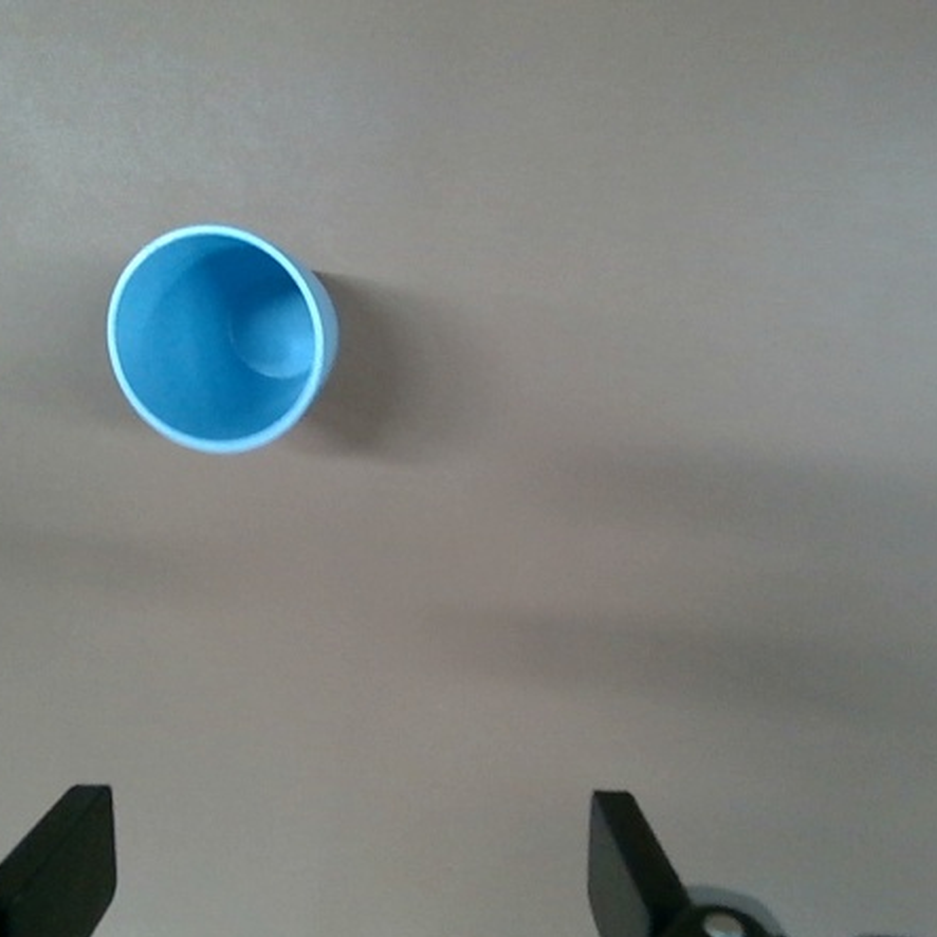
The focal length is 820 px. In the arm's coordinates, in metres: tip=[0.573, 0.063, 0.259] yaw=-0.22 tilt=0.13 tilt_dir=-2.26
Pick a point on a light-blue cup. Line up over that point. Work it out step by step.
Light-blue cup: at (223, 326)
Spot straight below the gripper: (416, 514)
Offset right in the picture ≈ -0.089 m
Offset up in the picture ≈ 0.093 m
Picture right, in the arm's axes = (cos(yaw), sin(yaw)) = (cos(-0.22), sin(-0.22)) = (0.976, -0.218)
Picture up, in the arm's axes = (-sin(yaw), cos(yaw)) = (0.218, 0.976)
Move = offset right × picture right + offset up × picture up = -0.089 × (0.976, -0.218) + 0.093 × (0.218, 0.976) = (-0.067, 0.110) m
New position = tip + move = (0.573, 0.063) + (-0.067, 0.110) = (0.506, 0.173) m
Distance to move = √((-0.067)² + 0.110²) = 0.129 m
Lined up before the move (within 0.02 m)? 0.129 ≥ 0.02, so no
